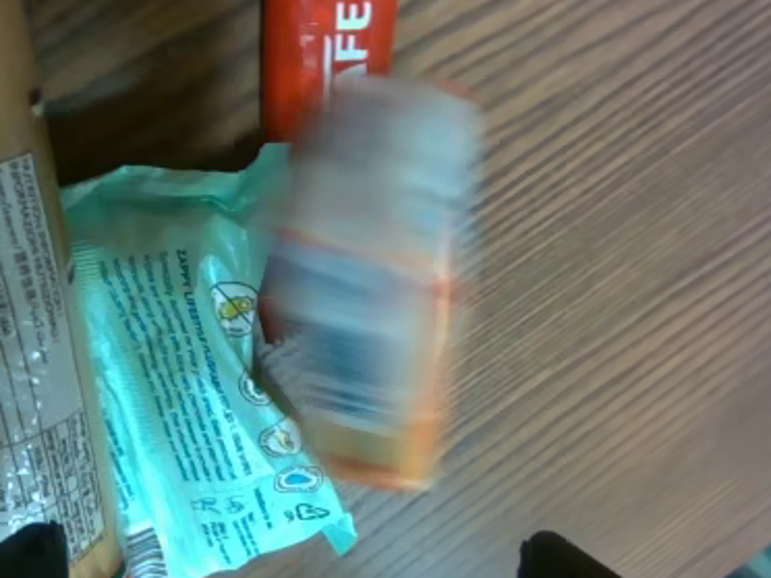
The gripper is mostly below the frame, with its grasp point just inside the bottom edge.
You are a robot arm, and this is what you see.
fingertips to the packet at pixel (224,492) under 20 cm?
Yes

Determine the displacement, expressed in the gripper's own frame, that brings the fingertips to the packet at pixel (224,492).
Left 1.7 cm, then down 3.3 cm, then forward 5.6 cm

